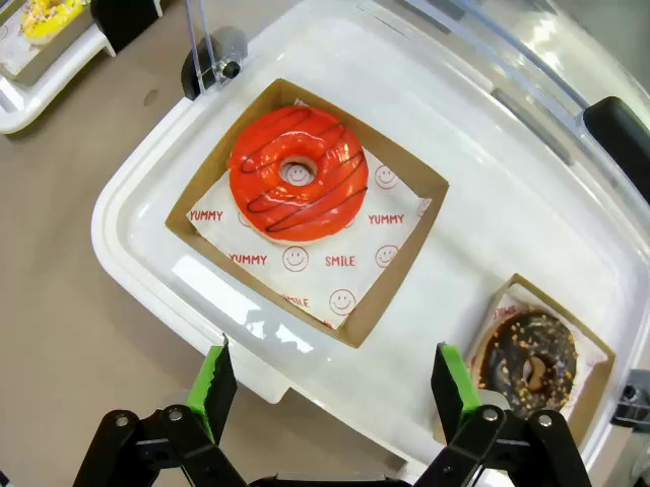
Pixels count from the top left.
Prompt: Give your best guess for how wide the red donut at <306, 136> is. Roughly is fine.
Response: About 3 inches

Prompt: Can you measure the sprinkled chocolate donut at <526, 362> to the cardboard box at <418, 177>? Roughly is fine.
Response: About 6 inches

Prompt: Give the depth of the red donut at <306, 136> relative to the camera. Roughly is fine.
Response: About 9 inches

